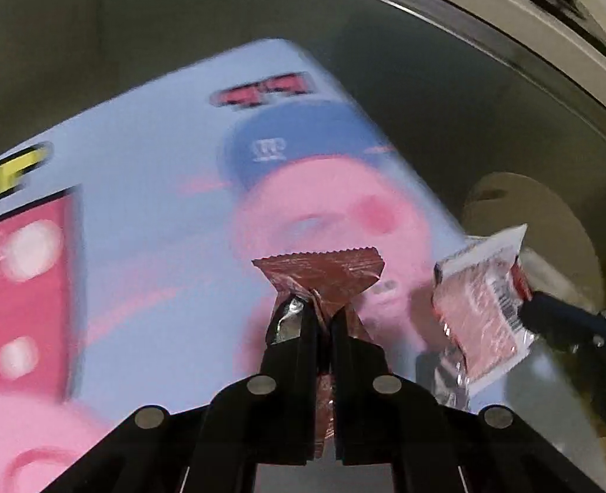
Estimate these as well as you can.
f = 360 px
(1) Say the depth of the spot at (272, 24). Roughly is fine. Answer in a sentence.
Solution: The camera is 18 inches from the spot at (272, 24).
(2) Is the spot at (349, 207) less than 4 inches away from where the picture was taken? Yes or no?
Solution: no
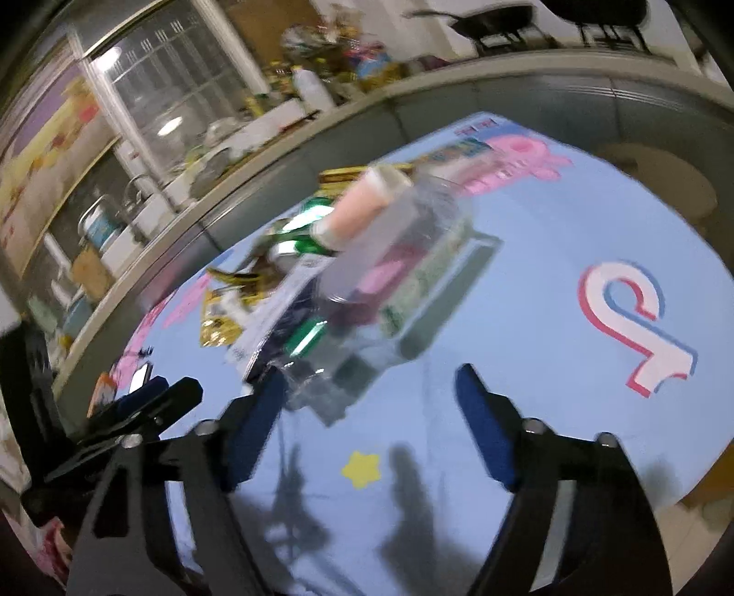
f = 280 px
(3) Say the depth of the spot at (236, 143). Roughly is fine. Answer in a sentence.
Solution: The camera is 41 inches from the spot at (236, 143).
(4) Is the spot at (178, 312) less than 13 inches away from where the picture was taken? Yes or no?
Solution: no
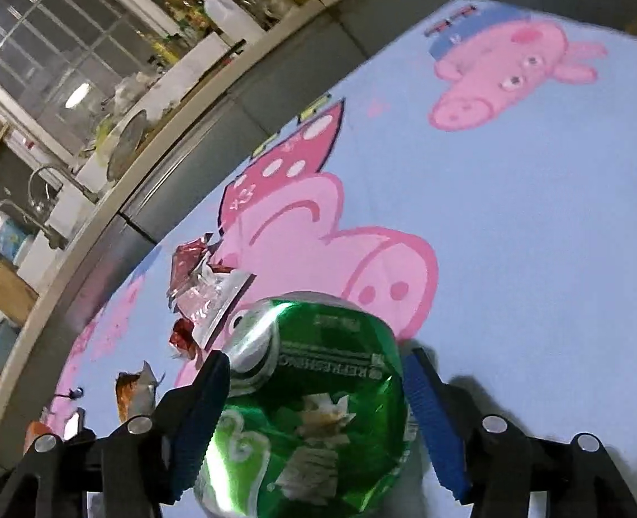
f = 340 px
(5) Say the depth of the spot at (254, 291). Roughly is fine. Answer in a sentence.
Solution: The camera is 10 inches from the spot at (254, 291).
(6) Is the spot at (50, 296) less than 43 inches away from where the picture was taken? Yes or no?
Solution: yes
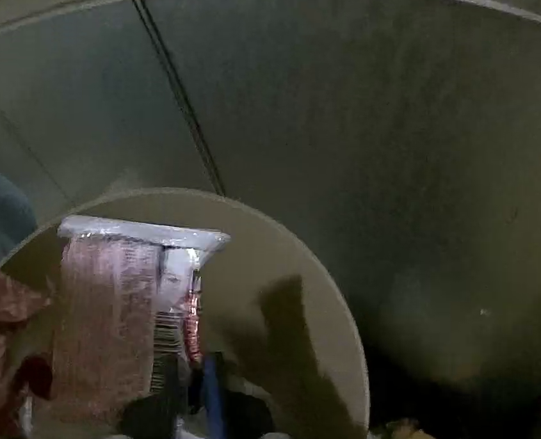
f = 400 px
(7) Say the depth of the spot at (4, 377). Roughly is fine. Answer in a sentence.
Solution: The camera is 4 inches from the spot at (4, 377).
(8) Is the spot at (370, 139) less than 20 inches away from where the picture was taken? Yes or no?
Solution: yes
